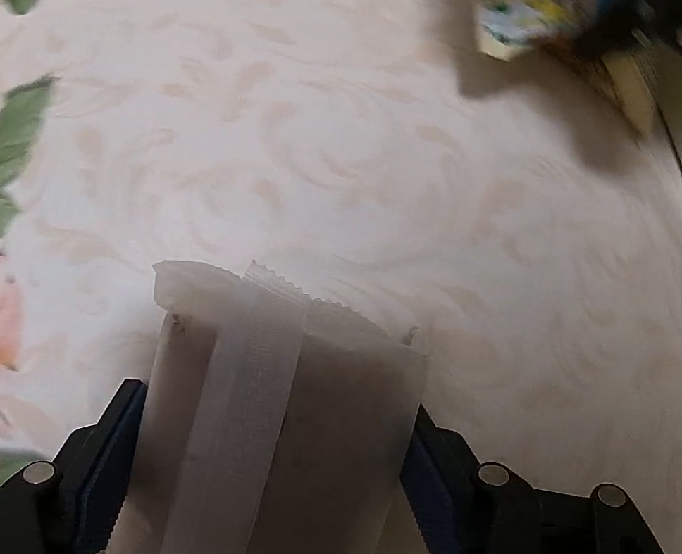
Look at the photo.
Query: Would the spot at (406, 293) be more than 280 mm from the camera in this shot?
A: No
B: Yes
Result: A
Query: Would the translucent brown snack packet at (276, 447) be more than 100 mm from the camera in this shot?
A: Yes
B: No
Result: B
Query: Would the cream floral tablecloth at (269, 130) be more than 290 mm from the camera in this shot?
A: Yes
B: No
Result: B
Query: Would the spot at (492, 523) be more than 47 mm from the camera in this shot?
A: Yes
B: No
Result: A
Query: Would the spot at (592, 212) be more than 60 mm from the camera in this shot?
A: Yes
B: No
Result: A
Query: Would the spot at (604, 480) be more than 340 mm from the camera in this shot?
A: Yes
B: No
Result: B
